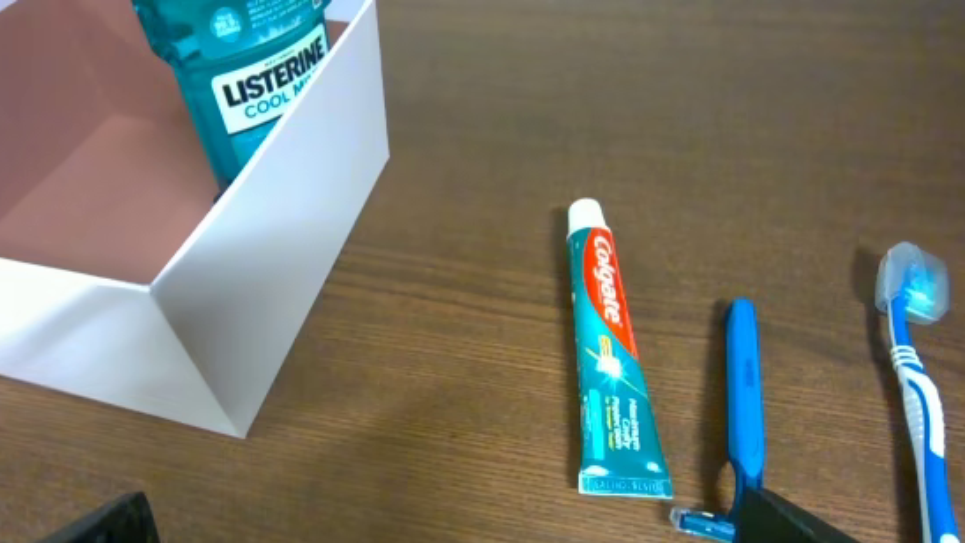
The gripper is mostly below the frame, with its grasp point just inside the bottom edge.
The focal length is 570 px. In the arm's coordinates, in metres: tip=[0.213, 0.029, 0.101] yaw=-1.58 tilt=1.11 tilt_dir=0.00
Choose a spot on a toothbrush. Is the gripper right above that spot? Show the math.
Toothbrush: pixel (921, 406)
Spot straight below the gripper: below the picture
Gap right in the picture ≈ 0.188 m
Gap up in the picture ≈ 0.080 m
Picture right, in the arm's axes = (cos(yaw), sin(yaw)) = (cos(-1.58), sin(-1.58)) = (-0.009, -1.000)
Picture up, in the arm's axes = (-sin(yaw), cos(yaw)) = (1.000, -0.009)
Move = gap right · picture right + gap up · picture up = 0.188 · (-0.009, -1.000) + 0.080 · (1.000, -0.009) = (0.078, -0.189) m
Goal = tip + move = (0.213, 0.029) + (0.078, -0.189) = (0.291, -0.160) m
Length of the move = √(0.078² + (-0.189)²) = 0.204 m
Lined up (within 0.02 m)? 0.204 ≥ 0.02, so no
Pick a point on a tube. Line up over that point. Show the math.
Tube: pixel (613, 369)
Spot straight below the gripper: below the picture
Gap right in the picture ≈ 0.070 m
Gap up in the picture ≈ 0.095 m
Picture right, in the arm's axes = (cos(yaw), sin(yaw)) = (cos(-1.58), sin(-1.58)) = (-0.009, -1.000)
Picture up, in the arm's axes = (-sin(yaw), cos(yaw)) = (1.000, -0.009)
Move = gap right · picture right + gap up · picture up = 0.070 · (-0.009, -1.000) + 0.095 · (1.000, -0.009) = (0.094, -0.071) m
Goal = tip + move = (0.213, 0.029) + (0.094, -0.071) = (0.307, -0.042) m
Length of the move = √(0.094² + (-0.071)²) = 0.118 m
Lined up before moving (within 0.02 m)? 0.118 ≥ 0.02, so no
